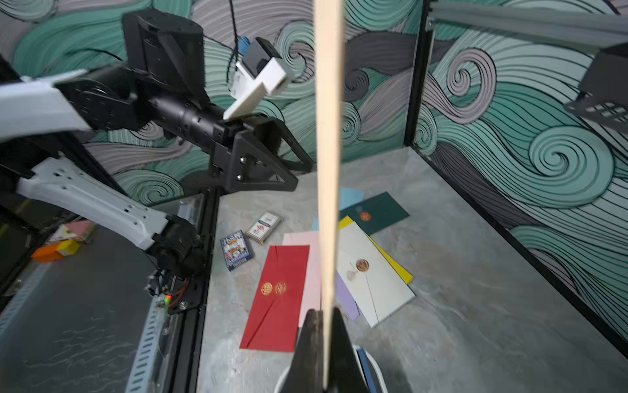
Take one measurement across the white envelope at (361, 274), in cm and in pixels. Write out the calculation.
Actual size ≈ 10.4 cm
Edge pixels: (346, 286), (384, 258)
Size in the image = sqrt((384 - 346)^2 + (286 - 258)^2) = 47 px
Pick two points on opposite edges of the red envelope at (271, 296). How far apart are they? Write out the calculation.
Actual size ≈ 10.4 cm
Edge pixels: (255, 294), (300, 300)
Size in the image = sqrt((300 - 255)^2 + (300 - 294)^2) = 45 px
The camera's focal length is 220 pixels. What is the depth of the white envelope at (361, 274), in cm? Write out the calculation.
Depth = focal length * actual size / size in the image = 220 * 10.4 / 47 = 48.7 cm
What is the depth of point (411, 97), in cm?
77.3
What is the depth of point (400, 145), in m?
0.905
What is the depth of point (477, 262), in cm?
47.2
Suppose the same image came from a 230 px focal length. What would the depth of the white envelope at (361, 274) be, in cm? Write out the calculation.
Depth = focal length * actual size / size in the image = 230 * 10.4 / 47 = 50.9 cm
